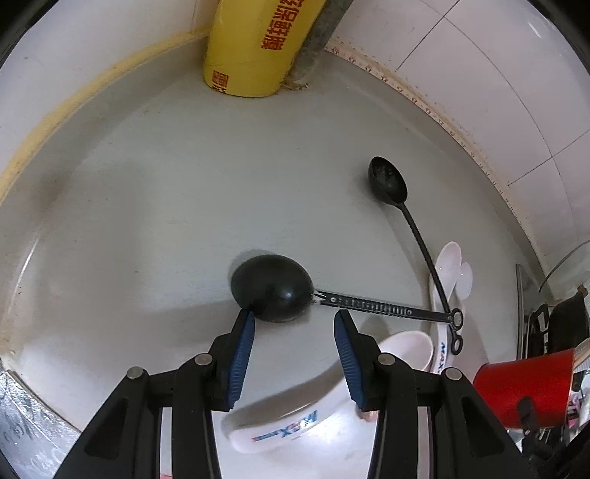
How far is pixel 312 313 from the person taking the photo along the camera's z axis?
6.14 inches

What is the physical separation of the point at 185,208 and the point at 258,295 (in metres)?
0.08

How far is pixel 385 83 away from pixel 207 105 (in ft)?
0.90

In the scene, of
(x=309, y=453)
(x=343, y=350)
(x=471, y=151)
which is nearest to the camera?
(x=343, y=350)

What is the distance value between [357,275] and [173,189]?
156 millimetres

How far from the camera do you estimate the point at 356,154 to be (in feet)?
0.79

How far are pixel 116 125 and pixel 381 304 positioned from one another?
265mm

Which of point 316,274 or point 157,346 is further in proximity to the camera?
point 316,274

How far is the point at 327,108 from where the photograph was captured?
0.26 meters

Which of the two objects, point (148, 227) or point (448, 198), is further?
point (448, 198)

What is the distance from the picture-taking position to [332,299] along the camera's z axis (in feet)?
0.51

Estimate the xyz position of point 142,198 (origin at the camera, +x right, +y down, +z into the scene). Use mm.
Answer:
(-108, -31, 140)

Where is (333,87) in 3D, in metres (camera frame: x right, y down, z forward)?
(0.056, -0.222, 0.286)

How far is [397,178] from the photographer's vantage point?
212mm

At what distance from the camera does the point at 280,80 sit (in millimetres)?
203

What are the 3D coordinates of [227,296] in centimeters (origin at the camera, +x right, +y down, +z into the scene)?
(-4.3, 3.5, 14.0)

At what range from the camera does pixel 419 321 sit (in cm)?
18.3

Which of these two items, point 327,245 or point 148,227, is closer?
point 148,227

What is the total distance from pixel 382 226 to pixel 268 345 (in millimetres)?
149

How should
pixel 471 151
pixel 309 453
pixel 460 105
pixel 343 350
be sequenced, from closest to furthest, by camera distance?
pixel 343 350, pixel 309 453, pixel 460 105, pixel 471 151

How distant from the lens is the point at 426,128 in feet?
1.05

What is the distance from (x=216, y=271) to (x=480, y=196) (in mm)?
490

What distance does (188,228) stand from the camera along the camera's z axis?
0.15m
